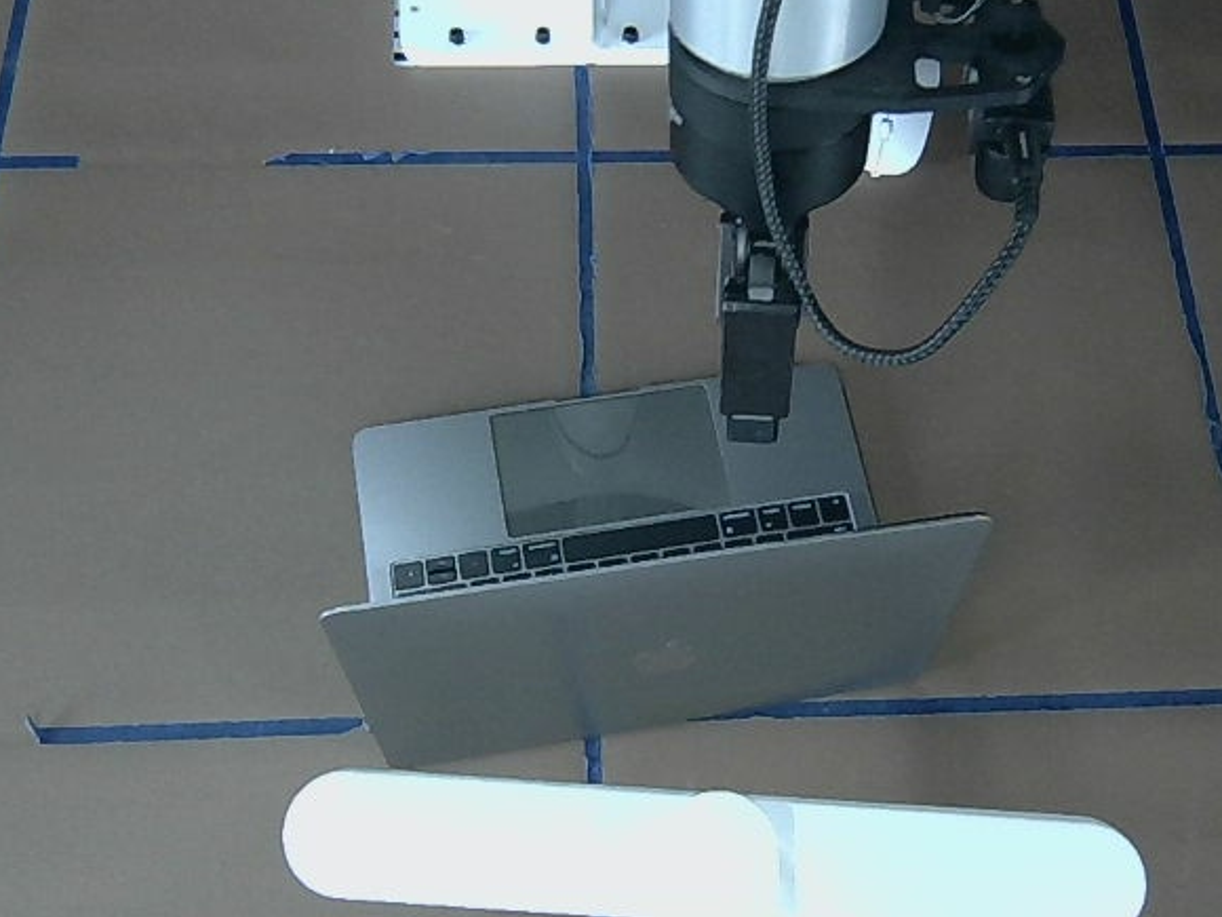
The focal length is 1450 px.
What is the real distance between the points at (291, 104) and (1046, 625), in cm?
62.1
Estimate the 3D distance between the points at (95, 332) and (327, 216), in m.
0.166
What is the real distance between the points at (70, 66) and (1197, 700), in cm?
85.8
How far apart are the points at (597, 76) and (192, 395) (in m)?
0.359
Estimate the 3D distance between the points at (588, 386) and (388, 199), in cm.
19.7
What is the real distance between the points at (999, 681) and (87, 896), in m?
0.522
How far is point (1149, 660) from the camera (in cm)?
86.6
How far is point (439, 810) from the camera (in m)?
0.466
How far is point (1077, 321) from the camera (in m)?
0.963
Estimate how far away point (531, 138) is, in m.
1.007
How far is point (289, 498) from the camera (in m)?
0.884
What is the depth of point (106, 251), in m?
0.955
